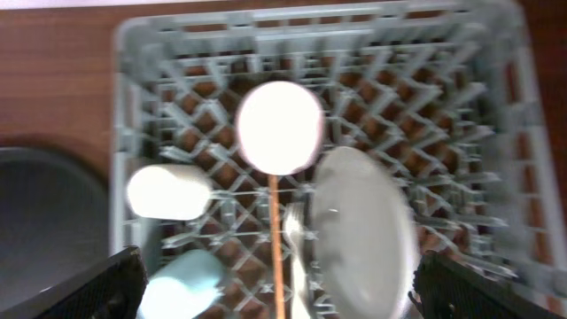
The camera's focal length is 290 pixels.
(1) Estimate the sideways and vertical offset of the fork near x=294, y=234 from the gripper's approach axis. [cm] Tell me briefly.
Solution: Move the gripper 1.6 centimetres right and 18.0 centimetres down.
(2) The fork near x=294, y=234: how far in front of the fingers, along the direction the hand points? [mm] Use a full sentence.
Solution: The approach depth from the fingertips to the fork near x=294, y=234 is about 236 millimetres.
